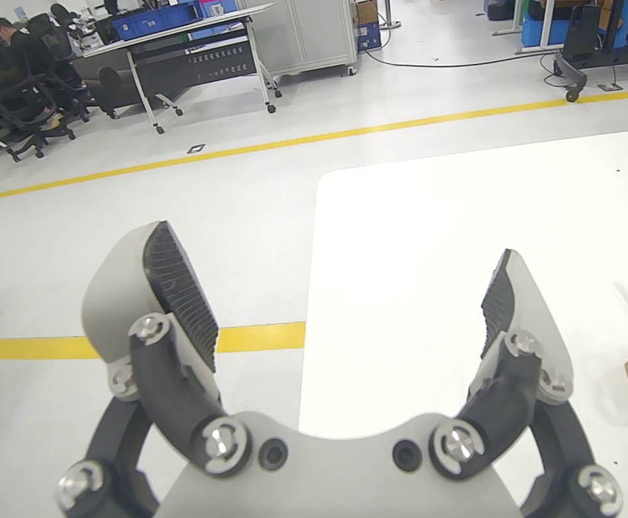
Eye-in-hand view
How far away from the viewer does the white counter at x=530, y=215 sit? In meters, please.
0.354m.
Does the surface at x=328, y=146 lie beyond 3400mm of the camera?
Nope.
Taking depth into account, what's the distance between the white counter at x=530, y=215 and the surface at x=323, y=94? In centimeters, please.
260.4cm.
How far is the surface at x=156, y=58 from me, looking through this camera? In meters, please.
2.439m.
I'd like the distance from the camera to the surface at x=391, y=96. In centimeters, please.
227.4cm.
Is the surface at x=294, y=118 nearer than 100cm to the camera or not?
Nope.
